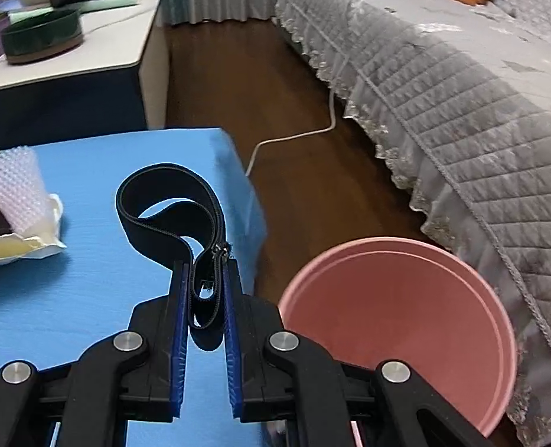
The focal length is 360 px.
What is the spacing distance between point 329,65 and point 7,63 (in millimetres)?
931

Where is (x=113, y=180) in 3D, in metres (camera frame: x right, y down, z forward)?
(-0.183, -0.047, 0.382)

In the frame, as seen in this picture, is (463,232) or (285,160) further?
(285,160)

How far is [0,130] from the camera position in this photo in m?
0.399

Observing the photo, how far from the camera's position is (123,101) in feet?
1.404

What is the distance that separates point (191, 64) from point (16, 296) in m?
1.442

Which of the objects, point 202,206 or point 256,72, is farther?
point 256,72

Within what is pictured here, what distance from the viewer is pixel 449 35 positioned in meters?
0.574

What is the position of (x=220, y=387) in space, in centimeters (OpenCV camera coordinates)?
(-3.4, 11.6, 23.5)

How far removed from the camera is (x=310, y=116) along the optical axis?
114.9cm

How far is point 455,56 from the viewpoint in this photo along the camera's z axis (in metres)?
0.531

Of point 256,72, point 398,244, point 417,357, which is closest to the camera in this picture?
point 398,244

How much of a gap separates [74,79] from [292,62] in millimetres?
1285

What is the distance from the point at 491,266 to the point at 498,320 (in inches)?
9.30

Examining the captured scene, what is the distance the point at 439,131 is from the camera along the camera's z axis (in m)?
0.618

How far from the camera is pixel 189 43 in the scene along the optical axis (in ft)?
5.506

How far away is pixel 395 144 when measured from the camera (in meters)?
0.783

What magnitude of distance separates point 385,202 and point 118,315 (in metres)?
0.726

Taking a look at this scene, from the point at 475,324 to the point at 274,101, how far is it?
105.0 centimetres

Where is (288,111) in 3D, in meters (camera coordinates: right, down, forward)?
(0.050, -0.370, 1.168)

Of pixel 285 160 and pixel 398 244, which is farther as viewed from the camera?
pixel 285 160

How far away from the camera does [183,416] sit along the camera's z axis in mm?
216

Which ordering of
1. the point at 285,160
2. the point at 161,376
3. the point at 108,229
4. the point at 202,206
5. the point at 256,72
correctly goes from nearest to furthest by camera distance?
the point at 161,376, the point at 202,206, the point at 108,229, the point at 285,160, the point at 256,72
